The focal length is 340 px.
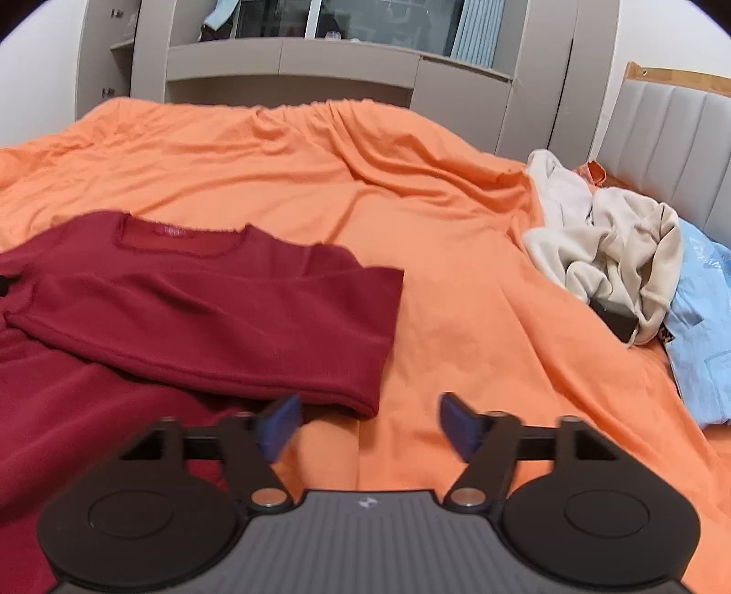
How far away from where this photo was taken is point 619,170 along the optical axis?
34.93 inches

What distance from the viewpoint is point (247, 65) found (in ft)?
4.251

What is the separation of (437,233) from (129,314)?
35.3cm

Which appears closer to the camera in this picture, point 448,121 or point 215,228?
point 215,228

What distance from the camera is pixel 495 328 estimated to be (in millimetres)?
267

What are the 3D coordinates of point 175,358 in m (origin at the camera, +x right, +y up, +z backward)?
(-0.127, -0.027, -0.196)

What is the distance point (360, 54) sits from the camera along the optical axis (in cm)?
127.0

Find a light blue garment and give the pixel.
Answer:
[703,329]

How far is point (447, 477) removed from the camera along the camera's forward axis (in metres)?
0.183

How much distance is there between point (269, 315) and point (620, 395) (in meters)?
0.307

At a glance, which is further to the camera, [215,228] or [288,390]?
[215,228]

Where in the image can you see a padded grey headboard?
(672, 150)

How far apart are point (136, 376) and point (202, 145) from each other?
29.08 inches

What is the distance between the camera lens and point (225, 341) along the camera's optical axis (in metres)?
0.218

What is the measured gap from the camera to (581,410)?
23.2cm

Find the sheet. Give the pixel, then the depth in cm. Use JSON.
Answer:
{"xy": [457, 283], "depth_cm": 29.9}

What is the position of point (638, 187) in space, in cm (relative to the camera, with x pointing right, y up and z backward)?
(89.0, 43.2, -79.7)

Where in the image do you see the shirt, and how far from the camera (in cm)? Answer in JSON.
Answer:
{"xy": [205, 311], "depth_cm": 23.6}

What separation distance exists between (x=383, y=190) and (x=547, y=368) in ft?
1.462

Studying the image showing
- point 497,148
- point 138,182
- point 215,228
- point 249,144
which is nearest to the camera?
point 215,228

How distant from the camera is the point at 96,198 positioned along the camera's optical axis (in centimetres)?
43.3
